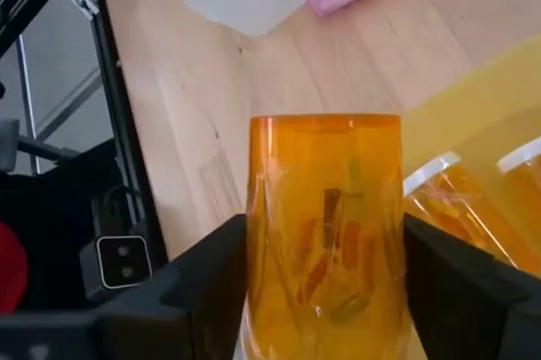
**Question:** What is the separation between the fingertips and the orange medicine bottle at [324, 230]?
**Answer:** 2.5cm

